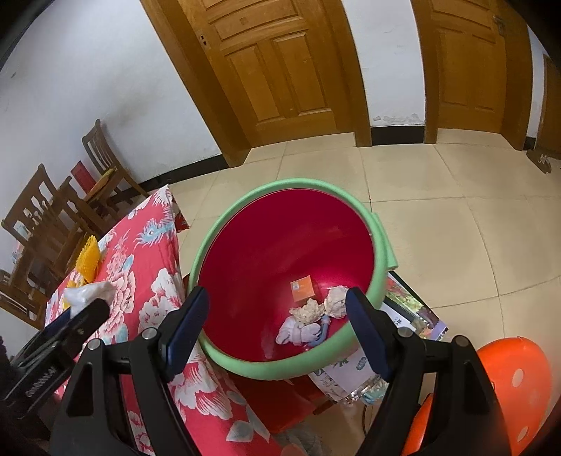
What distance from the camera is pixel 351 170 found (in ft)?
3.56

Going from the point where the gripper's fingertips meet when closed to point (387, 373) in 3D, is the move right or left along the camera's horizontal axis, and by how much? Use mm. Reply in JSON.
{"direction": "right", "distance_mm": 38}

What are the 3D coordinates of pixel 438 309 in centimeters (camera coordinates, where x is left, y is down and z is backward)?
(-53.8, 25.6, -54.2)

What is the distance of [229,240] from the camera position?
1.076 ft

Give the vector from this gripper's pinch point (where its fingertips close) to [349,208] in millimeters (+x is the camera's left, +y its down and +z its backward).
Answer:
(-85, -65, -122)

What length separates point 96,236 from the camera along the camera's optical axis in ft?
3.35

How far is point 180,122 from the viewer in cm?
124.9

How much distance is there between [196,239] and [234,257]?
2.975 ft

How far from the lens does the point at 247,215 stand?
0.33 m

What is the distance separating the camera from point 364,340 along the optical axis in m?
0.08

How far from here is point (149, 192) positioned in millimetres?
1833

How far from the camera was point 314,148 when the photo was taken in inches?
51.64

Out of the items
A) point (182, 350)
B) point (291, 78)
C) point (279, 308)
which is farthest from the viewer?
point (291, 78)

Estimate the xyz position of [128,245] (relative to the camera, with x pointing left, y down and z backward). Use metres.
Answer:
(0.273, 0.023, -0.323)

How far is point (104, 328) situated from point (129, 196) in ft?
7.23

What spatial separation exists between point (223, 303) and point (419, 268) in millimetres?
688

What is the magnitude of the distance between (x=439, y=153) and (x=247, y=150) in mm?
1332

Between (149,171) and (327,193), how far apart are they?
75.16 inches

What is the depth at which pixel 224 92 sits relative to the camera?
1223 mm

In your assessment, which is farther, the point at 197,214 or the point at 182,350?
the point at 197,214

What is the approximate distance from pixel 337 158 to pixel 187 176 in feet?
3.95

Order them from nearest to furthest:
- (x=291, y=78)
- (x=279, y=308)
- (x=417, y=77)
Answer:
(x=279, y=308) < (x=417, y=77) < (x=291, y=78)

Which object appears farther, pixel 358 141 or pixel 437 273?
pixel 358 141

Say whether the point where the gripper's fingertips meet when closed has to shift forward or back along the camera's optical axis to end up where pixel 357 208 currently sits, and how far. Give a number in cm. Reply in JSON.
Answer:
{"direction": "forward", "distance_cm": 10.1}

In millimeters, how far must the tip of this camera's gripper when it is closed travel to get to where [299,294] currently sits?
299

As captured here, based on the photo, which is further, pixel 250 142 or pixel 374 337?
pixel 250 142

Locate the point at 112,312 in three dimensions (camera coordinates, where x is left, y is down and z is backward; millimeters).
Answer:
(244, 117, -230)
